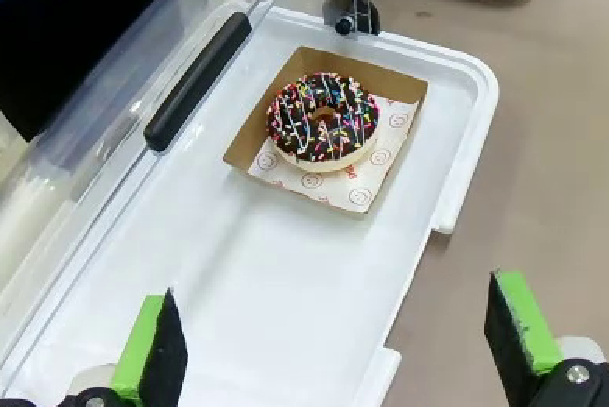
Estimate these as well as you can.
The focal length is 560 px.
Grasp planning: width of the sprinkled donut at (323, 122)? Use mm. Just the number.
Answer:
92
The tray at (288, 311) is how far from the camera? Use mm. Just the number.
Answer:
406
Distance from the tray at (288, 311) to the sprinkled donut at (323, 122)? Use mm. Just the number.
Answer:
155
